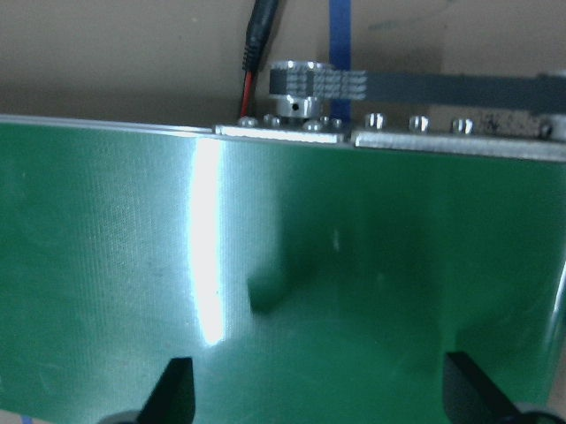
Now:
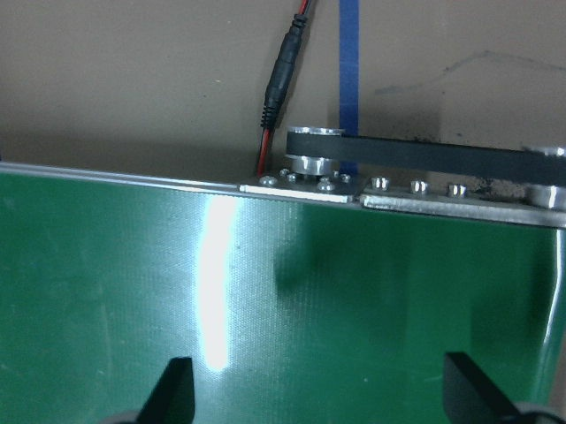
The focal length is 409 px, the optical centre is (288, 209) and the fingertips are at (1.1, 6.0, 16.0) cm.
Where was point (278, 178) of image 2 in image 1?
[259, 120]
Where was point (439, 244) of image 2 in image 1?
[442, 185]
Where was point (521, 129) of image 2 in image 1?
[534, 65]
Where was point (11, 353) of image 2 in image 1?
out of view
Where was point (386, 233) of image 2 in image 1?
[381, 175]
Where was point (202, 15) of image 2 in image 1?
out of view
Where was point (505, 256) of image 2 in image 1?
[517, 198]
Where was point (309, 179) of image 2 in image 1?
[295, 123]
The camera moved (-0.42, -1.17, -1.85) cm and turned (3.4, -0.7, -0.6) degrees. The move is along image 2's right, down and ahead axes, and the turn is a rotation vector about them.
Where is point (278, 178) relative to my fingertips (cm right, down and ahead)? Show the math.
Match in image 1: (259, 120)
Lens distortion: small
Corrected for the turn = (259, 120) rotated by (-3.4, 0.7, 0.6) degrees = (265, 145)
Disparity in y = 145 − 178 = -33 px
Pixels from centre = 145 − 209 = -64 px
Depth = (focal length × move down − pixels from centre × move ahead) ÷ disparity = (409 × (-1.17) − (-64) × (-1.85)) ÷ (-33) = (-478.53 − 118.4) ÷ (-33) = -596.93 ÷ (-33) = 18.1 cm
Right of the camera = (x − centre x) × depth ÷ focal length = (278 − 288) × 18.1 ÷ 409 = -0.4 cm
Down from the camera = (y − centre y) × depth ÷ focal length = (178 − 209) × 18.1 ÷ 409 = -1.4 cm
Offset = (right, down, depth) − fingertips = (-0.4, -1.4, 18.1) − (1.1, 6.0, 16.0) = (-1.5, -7.4, 2.1) cm
Between the fingers? no
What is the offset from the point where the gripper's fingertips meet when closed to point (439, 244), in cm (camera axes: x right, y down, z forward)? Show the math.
Match in image 1: (442, 185)
Lens distortion: small
Corrected for the turn = (442, 185) rotated by (-3.4, 0.7, 0.6) degrees = (448, 211)
Disparity in y = 211 − 244 = -33 px
Pixels from centre = 211 − 209 = 2 px
Depth = (focal length × move down − pixels from centre × move ahead) ÷ disparity = (409 × (-1.17) − 2 × (-1.85)) ÷ (-33) = (-478.53 − (-3.7)) ÷ (-33) = -474.83 ÷ (-33) = 14.4 cm
Right of the camera = (x − centre x) × depth ÷ focal length = (439 − 288) × 14.4 ÷ 409 = 5.3 cm
Down from the camera = (y − centre y) × depth ÷ focal length = (244 − 209) × 14.4 ÷ 409 = 1.2 cm
Offset = (right, down, depth) − fingertips = (5.3, 1.2, 14.4) − (1.1, 6.0, 16.0) = (4.2, -4.8, -1.6) cm
Between the fingers? no
